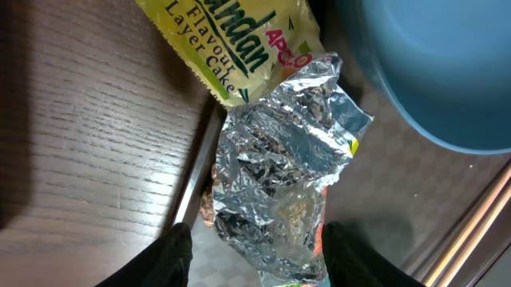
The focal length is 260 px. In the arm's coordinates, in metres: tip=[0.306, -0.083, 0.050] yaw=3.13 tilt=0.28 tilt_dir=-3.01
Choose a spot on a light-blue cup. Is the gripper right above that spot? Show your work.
Light-blue cup: at (429, 44)
Going straight down, the gripper lands at: (247, 217)
Error right in the image ≈ 0.118 m
Error up in the image ≈ 0.063 m
Image right, in the arm's axes = (cos(yaw), sin(yaw)) = (cos(3.13), sin(3.13)) = (-1.000, 0.012)
Image up, in the arm's axes = (-sin(yaw), cos(yaw)) = (-0.012, -1.000)
Move = error right · image right + error up · image up = 0.118 · (-1.000, 0.012) + 0.063 · (-0.012, -1.000) = (-0.119, -0.062) m
Goal = tip + move = (0.306, -0.083) + (-0.119, -0.062) = (0.187, -0.145) m
Length of the move = √((-0.119)² + (-0.062)²) = 0.134 m
Lined up (within 0.02 m)? 0.134 ≥ 0.02, so no
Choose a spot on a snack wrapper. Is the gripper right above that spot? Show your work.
Snack wrapper: at (245, 41)
Going straight down, the gripper lands at: (247, 217)
Error right in the image ≈ 0.005 m
Error up in the image ≈ 0.065 m
Image right, in the arm's axes = (cos(yaw), sin(yaw)) = (cos(3.13), sin(3.13)) = (-1.000, 0.012)
Image up, in the arm's axes = (-sin(yaw), cos(yaw)) = (-0.012, -1.000)
Move = error right · image right + error up · image up = 0.005 · (-1.000, 0.012) + 0.065 · (-0.012, -1.000) = (-0.006, -0.065) m
Goal = tip + move = (0.306, -0.083) + (-0.006, -0.065) = (0.300, -0.148) m
Length of the move = √((-0.006)² + (-0.065)²) = 0.065 m
Lined up (within 0.02 m)? 0.065 ≥ 0.02, so no
